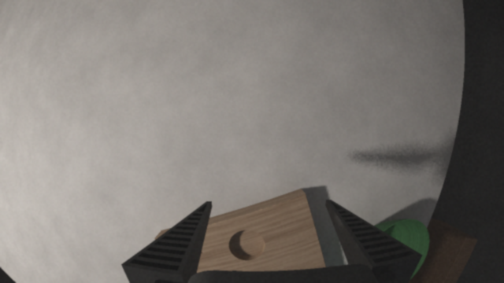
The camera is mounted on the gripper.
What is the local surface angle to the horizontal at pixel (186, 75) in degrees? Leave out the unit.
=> 0
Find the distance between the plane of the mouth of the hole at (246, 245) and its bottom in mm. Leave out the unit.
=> 11
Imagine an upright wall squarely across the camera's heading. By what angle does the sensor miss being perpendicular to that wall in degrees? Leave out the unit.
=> 3
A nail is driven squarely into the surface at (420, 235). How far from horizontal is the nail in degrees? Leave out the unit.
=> 22
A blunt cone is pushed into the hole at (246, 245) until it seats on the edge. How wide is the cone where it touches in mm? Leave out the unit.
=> 41
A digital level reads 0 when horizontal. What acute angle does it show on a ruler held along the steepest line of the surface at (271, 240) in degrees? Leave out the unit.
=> 0
